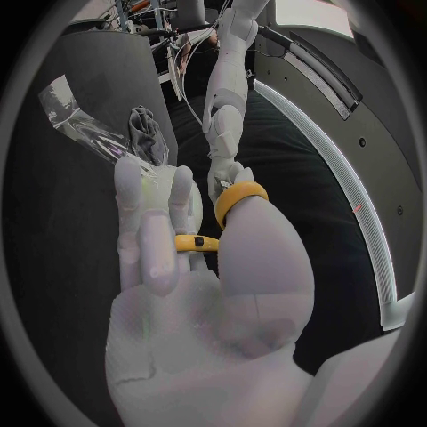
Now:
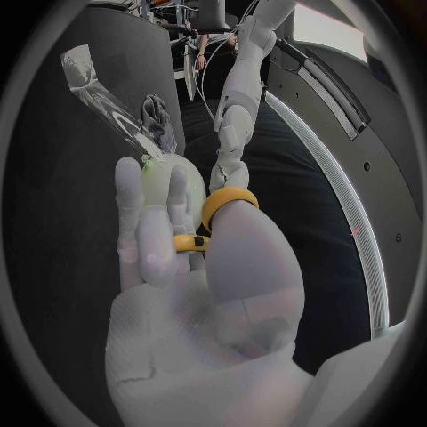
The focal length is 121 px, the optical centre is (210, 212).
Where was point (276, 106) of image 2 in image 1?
[265, 93]
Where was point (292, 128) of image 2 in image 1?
[284, 113]
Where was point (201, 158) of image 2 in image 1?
[196, 158]
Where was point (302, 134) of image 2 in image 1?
[295, 118]
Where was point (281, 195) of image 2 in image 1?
[279, 182]
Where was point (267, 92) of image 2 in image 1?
[255, 80]
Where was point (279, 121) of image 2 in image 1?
[270, 108]
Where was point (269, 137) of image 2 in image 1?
[261, 126]
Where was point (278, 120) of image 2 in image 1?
[269, 107]
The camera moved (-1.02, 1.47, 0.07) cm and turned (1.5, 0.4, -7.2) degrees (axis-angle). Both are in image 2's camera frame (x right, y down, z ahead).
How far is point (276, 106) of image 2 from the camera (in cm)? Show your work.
Same point in image 1: (265, 93)
Lens distortion: too large to triangulate
Depth ≈ 190.1 cm
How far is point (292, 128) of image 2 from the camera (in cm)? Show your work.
Same point in image 1: (284, 113)
Lens distortion: too large to triangulate
Depth ≈ 162.3 cm
